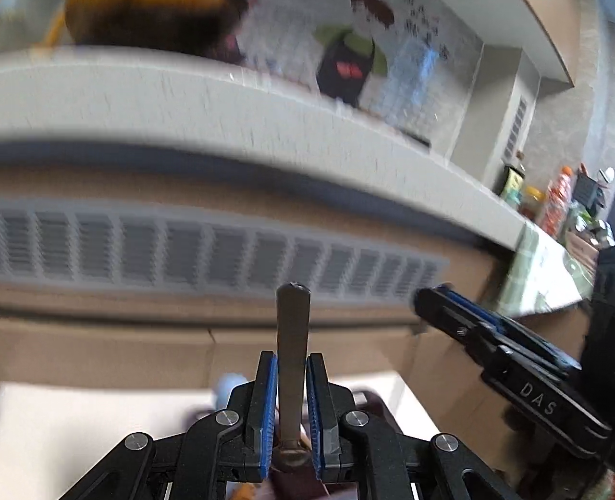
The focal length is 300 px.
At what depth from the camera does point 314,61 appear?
69.1 centimetres

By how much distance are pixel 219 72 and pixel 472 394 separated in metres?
1.041

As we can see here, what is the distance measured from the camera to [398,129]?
891 millimetres

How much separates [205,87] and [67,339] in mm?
256

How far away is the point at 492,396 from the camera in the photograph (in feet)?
2.350

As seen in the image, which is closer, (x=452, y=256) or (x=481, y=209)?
(x=481, y=209)

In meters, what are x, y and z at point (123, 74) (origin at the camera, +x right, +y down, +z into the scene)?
(-0.104, -0.108, 0.127)

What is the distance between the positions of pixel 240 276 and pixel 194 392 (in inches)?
6.61

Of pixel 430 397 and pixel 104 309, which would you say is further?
pixel 430 397

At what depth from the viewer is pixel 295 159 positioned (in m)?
0.202

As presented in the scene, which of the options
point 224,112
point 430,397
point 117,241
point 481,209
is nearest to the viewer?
point 224,112

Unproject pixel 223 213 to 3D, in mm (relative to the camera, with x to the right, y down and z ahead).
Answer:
(-65, -29, 224)

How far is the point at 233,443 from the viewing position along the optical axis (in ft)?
0.217

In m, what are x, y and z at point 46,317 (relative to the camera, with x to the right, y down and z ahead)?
(-0.244, 0.055, 0.192)

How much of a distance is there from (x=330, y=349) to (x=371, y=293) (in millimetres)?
93

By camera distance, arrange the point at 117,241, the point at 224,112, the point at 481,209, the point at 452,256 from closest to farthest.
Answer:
the point at 224,112
the point at 117,241
the point at 481,209
the point at 452,256

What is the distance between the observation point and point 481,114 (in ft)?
2.907

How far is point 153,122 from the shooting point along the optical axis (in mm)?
150

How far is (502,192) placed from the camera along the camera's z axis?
877 millimetres

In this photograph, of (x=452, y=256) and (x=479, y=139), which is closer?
(x=452, y=256)

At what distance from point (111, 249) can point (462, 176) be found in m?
0.336

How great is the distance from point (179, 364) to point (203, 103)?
0.255 metres

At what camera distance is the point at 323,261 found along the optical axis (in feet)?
0.940
